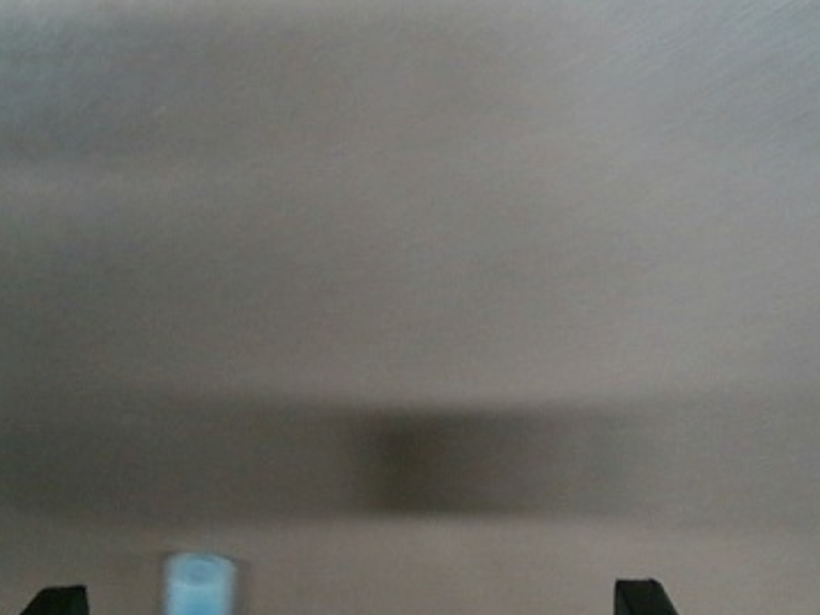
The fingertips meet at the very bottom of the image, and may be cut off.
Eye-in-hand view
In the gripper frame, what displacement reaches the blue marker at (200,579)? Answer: 4.2 cm left, 2.4 cm down, 5.8 cm forward
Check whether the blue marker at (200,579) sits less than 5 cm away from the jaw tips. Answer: Nope
